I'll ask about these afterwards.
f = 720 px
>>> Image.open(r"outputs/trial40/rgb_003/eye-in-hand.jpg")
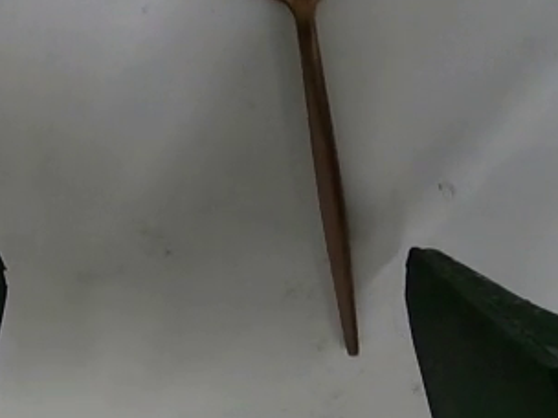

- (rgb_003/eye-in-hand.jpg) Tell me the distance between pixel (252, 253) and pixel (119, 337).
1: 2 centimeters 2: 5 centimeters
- 2: 5 centimeters
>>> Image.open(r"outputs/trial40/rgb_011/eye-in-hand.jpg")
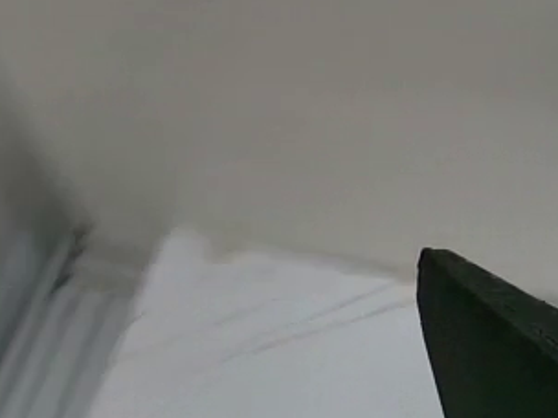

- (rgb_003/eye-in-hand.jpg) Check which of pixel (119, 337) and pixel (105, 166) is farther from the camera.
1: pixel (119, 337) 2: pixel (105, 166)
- 1: pixel (119, 337)
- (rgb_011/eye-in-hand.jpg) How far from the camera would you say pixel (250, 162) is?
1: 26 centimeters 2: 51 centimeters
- 2: 51 centimeters
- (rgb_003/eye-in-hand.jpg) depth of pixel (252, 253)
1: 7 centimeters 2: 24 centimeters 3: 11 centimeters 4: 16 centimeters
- 4: 16 centimeters
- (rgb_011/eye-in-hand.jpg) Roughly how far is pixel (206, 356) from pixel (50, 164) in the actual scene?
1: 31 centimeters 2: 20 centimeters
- 2: 20 centimeters
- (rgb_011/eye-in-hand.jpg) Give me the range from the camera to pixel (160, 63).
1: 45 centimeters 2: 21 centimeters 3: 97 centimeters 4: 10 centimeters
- 1: 45 centimeters
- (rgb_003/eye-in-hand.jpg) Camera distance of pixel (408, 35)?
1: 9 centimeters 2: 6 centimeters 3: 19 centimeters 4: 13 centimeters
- 4: 13 centimeters
